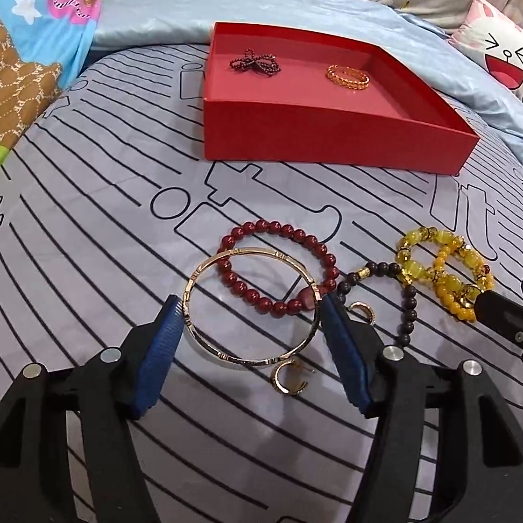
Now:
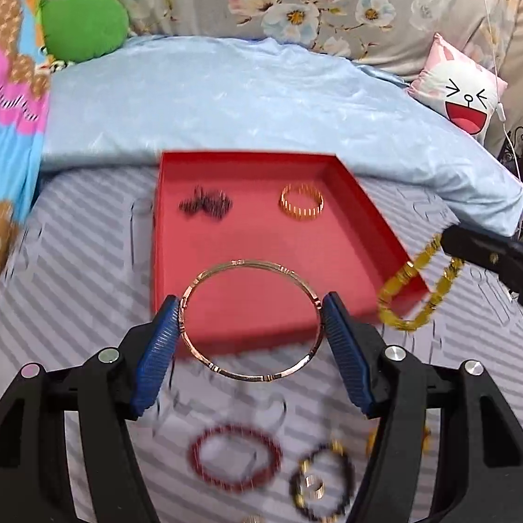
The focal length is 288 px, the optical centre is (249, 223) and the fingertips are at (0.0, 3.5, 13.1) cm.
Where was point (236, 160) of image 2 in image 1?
[286, 37]
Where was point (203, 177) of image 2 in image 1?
[253, 46]
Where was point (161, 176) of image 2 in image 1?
[214, 36]
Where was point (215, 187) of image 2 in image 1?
[265, 53]
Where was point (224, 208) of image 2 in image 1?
[274, 68]
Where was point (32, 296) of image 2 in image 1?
[67, 123]
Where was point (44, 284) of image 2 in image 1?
[83, 114]
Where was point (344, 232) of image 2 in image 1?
[389, 104]
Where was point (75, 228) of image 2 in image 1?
[124, 80]
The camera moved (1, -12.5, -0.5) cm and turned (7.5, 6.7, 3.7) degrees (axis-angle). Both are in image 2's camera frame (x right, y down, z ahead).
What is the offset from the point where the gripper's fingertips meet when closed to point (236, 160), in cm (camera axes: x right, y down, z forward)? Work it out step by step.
Match in image 1: (286, 37)
Lens distortion: too large to triangulate
Depth by eye ≈ 36.4 cm
Right of the camera = (x - centre x) · depth / focal length = (236 - 249) · 36.4 / 288 = -1.6 cm
Down from the camera = (y - centre y) · depth / focal length = (160 - 223) · 36.4 / 288 = -8.0 cm
From the fingertips = (right, down, depth) - fingertips = (-1.6, -8.0, 36.4) - (0.0, 3.5, 13.1) = (-1.6, -11.5, 23.3) cm
Between the fingers? no
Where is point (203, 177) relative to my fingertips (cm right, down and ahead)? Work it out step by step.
Match in image 1: (253, 46)
Lens distortion: too large to triangulate
Depth by eye ≈ 37.0 cm
Right of the camera ≈ -6.1 cm
Down from the camera ≈ -6.0 cm
From the fingertips = (right, down, depth) - fingertips = (-6.1, -6.0, 37.0) - (0.0, 3.5, 13.1) = (-6.1, -9.5, 23.9) cm
Between the fingers? no
